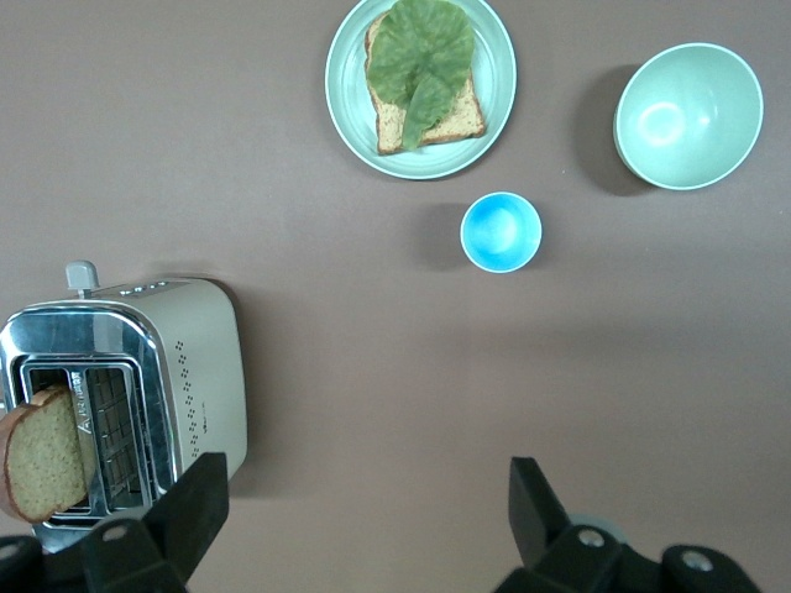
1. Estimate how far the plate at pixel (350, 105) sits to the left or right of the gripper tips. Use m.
Left by 0.043 metres
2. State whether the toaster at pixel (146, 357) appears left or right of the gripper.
Left
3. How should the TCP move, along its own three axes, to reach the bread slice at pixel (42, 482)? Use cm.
Left by 29.4 centimetres, down by 11.2 centimetres and forward by 23.1 centimetres
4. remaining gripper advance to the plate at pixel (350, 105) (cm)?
37.2 centimetres
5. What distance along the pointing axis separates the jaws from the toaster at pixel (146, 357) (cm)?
23.9 centimetres
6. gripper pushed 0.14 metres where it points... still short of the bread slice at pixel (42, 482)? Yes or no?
Yes
